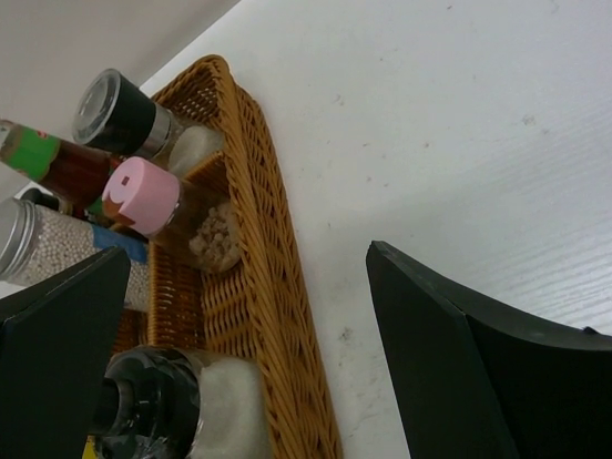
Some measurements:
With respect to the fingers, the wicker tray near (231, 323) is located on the left.
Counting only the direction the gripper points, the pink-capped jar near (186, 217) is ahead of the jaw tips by 11.1 centimetres.
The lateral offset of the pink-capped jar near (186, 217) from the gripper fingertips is 4.8 centimetres to the left.
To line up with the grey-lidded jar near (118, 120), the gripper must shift left.
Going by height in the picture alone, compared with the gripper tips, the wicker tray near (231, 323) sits lower.
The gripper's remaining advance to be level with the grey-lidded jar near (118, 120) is 16.3 centimetres.
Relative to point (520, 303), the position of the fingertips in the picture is higher.
